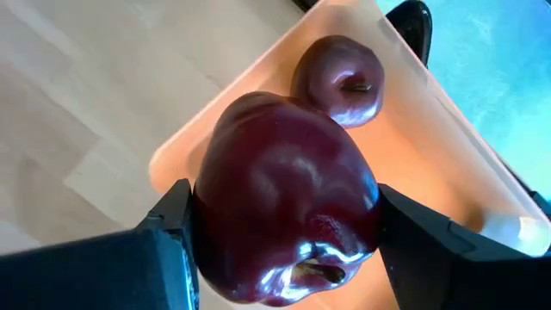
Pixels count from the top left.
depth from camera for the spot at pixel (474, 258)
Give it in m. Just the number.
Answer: 0.055
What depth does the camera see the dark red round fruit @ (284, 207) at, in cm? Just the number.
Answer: 7.8
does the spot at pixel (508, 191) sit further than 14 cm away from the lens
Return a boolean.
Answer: True
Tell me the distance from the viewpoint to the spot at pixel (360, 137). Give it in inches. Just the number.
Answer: 10.0
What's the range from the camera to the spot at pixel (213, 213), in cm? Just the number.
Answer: 8.3
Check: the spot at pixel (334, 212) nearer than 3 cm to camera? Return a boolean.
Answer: False
